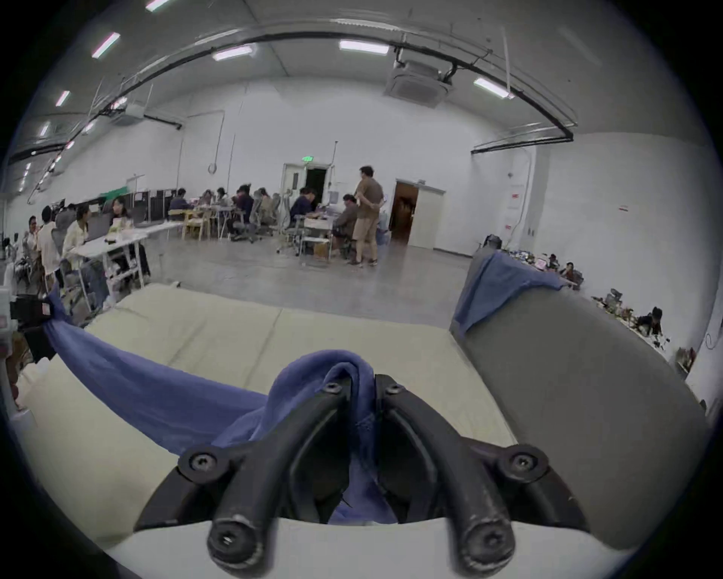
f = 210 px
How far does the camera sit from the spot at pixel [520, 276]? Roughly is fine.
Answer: Approx. 0.6 m
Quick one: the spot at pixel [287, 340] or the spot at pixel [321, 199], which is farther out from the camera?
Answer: The spot at pixel [321, 199]
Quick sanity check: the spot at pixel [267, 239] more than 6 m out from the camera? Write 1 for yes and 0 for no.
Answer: 0
